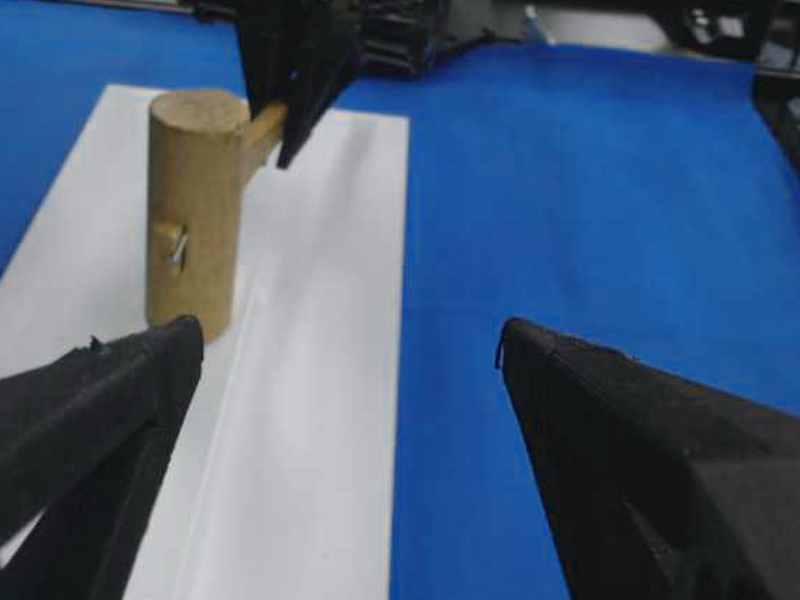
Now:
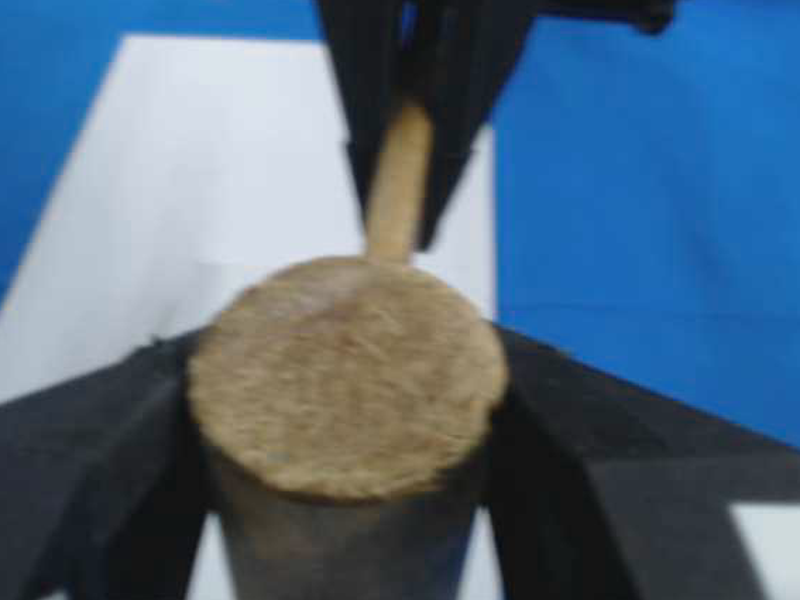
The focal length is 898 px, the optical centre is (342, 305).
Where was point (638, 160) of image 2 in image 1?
[525, 210]
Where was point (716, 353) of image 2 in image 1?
hidden
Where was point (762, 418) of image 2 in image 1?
hidden
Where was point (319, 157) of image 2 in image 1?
[268, 190]
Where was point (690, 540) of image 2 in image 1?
on the gripper
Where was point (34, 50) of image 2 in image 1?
[30, 91]
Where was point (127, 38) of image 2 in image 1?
[110, 88]
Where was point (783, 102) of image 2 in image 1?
[643, 175]
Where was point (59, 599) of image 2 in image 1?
on the gripper
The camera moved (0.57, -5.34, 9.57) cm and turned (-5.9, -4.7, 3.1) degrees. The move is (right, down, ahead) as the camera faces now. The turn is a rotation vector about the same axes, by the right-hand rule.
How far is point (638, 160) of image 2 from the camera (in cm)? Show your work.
Same point in image 1: (525, 210)
Lens distortion: small
Corrected for the turn = (525, 210) rotated by (5.9, 4.7, -3.1) degrees = (599, 100)
Disparity in y = 100 - 160 = -60 px
Pixels from centre = 100 - 305 = -205 px
Depth = (focal length * move down - pixels from centre * move ahead) / disparity = (898 * (-5.34) - (-205) * 9.57) / (-60) = (-4795.32 - (-1961.85)) / (-60) = -2833.47 / (-60) = 47.2 cm
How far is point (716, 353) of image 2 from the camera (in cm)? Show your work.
Same point in image 1: hidden, so can't triangulate
Depth ~ 38.8 cm
